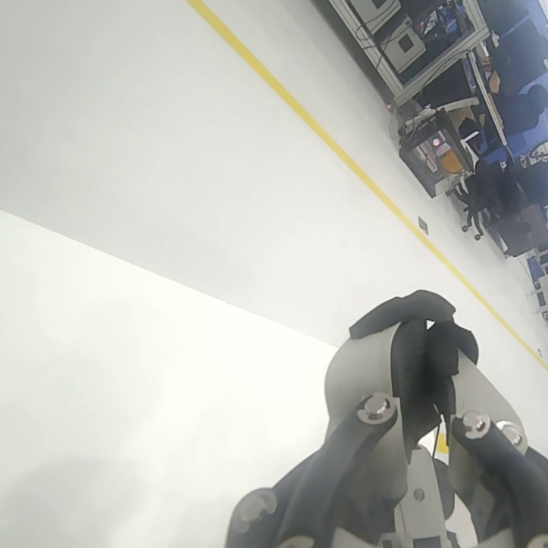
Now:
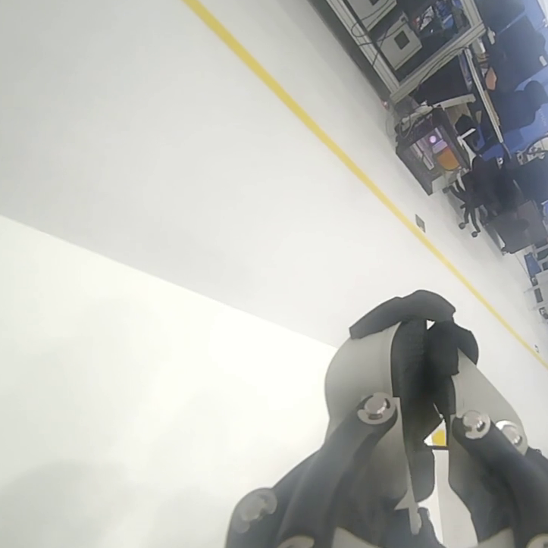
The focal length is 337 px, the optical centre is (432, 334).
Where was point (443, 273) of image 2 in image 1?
[446, 275]
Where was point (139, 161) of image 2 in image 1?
[142, 160]
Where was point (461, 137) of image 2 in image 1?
[465, 140]
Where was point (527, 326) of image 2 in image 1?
[530, 329]
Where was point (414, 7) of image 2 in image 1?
[418, 11]
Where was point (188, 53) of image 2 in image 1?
[192, 53]
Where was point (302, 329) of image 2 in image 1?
[303, 330]
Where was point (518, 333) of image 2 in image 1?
[521, 336]
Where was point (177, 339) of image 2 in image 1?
[171, 334]
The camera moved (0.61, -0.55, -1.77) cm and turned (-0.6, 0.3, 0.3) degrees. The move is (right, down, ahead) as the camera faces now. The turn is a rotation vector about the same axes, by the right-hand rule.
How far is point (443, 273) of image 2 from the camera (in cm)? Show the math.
Same point in image 1: (446, 275)
Lens distortion: small
With the camera's turn undone = (446, 275) rotated by (0.6, -0.3, -0.3) degrees = (444, 271)
Disparity in y = 271 - 273 = -2 px, too small to triangulate
Depth: about 271.5 cm
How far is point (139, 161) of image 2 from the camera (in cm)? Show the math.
Same point in image 1: (142, 160)
Lens distortion: small
With the camera's turn undone = (142, 160) rotated by (0.6, -0.3, -0.3) degrees = (136, 156)
Disparity in y = 156 - 161 = -5 px, too small to triangulate
Depth: about 99.0 cm
